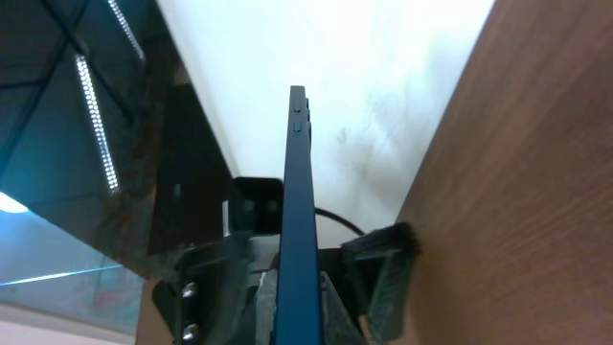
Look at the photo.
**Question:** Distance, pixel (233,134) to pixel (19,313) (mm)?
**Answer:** approx. 1626 millimetres

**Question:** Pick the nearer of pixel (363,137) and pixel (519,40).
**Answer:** pixel (519,40)

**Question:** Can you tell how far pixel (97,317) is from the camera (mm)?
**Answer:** approx. 1526 millimetres

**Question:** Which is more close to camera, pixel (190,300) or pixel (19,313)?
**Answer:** pixel (190,300)

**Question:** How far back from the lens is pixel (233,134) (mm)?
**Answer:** approx. 498 millimetres

